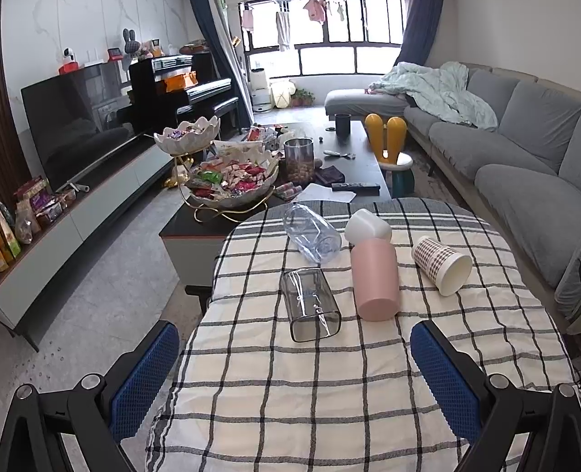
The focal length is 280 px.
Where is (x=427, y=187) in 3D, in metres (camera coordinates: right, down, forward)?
(0.904, -0.330, 1.686)

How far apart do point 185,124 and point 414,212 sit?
698 millimetres

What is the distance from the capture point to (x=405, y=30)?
2436mm

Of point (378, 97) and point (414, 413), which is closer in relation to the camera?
point (414, 413)

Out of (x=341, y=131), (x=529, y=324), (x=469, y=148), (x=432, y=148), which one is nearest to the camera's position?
(x=529, y=324)

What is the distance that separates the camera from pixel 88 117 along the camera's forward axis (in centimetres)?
151.0

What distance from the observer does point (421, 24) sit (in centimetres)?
229.4

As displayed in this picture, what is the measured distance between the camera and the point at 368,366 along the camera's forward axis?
1.042 feet

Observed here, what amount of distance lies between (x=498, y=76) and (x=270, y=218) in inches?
92.72

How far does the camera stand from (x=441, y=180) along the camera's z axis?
1.737 meters

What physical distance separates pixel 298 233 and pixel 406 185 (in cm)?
130.8

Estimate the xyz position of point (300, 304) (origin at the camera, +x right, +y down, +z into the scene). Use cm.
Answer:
(1.5, 10.3, 41.3)

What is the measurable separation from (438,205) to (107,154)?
214.8cm

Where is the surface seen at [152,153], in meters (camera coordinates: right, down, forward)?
(-1.056, -0.638, 1.898)

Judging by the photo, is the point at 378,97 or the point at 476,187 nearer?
the point at 476,187

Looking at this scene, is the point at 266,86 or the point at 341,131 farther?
the point at 266,86

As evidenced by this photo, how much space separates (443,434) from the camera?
0.729 ft

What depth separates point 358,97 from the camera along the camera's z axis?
2.320 metres

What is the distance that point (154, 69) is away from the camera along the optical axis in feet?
6.179

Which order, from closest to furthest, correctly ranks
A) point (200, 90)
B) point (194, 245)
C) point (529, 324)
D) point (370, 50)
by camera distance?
point (529, 324) < point (194, 245) < point (200, 90) < point (370, 50)

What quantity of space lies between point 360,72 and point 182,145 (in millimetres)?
4458

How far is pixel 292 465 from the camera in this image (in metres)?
0.222

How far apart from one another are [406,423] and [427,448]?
0.043 meters
